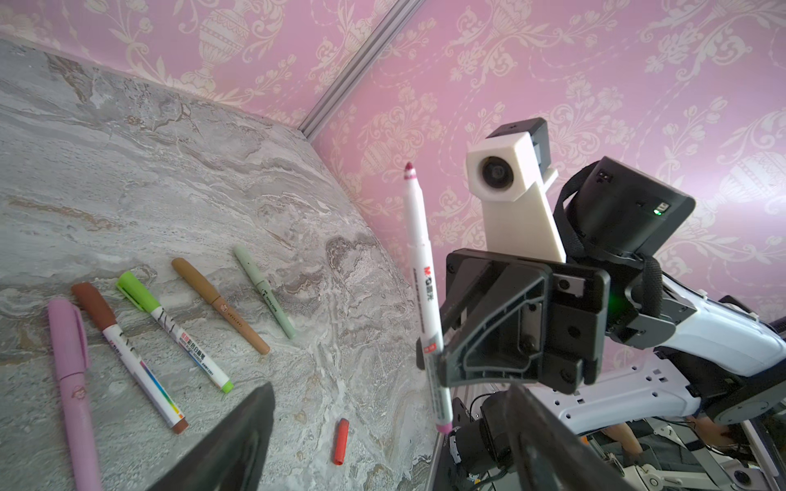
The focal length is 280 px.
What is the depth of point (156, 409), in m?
0.225
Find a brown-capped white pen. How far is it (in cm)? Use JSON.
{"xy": [127, 352], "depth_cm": 22.4}
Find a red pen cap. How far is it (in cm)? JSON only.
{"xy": [341, 440], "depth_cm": 31.9}
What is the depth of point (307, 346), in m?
0.371
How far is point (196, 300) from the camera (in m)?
0.299
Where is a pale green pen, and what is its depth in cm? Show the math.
Position in the image: (265, 293)
Edges: (236, 245), (294, 336)
Apparent size = √((294 - 236)² + (336 - 245)²) = 108 px
Real size ≈ 13.7 cm
Depth = focal length · real size / apparent size = 280 · 13.7 / 108 = 35.5 cm
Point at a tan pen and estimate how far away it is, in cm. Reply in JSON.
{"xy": [218, 304], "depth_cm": 30.4}
